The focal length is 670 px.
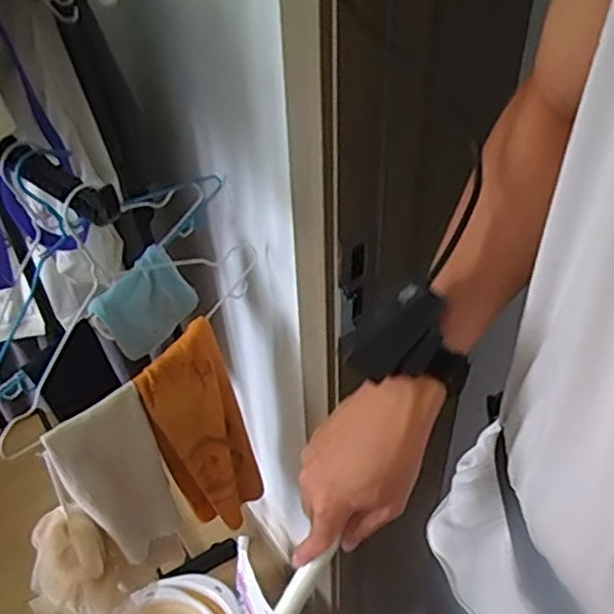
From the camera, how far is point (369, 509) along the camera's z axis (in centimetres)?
47.3

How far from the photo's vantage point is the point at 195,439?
88.9 centimetres

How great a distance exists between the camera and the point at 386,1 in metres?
0.567

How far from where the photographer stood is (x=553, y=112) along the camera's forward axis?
1.486ft

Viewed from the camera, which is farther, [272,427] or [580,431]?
[272,427]

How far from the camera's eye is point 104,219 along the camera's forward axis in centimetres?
62.8

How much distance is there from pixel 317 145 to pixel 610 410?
36.7 cm

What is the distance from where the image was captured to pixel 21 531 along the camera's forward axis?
1.473 metres

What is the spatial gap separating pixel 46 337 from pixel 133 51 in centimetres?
42.4

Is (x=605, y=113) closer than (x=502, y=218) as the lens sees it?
Yes

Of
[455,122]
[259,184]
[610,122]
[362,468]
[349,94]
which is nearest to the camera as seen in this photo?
[610,122]

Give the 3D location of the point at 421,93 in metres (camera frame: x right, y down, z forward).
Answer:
(0.097, -0.183, 0.638)

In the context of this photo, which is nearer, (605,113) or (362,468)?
(605,113)

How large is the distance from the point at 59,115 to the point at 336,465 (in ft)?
1.891

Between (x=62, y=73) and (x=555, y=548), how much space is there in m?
0.700

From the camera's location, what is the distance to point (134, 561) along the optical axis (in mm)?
837

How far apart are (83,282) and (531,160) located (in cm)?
68.5

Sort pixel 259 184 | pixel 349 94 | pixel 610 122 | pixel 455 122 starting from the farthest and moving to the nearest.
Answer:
pixel 259 184 → pixel 455 122 → pixel 349 94 → pixel 610 122

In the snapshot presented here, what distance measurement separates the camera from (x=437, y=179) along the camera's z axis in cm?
70.5

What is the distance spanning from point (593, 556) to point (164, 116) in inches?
29.97

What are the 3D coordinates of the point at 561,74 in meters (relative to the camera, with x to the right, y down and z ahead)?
(0.148, -0.134, 0.440)

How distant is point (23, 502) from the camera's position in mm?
1497

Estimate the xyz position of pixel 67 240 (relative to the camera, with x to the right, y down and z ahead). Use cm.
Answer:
(-28.8, -7.7, 80.3)
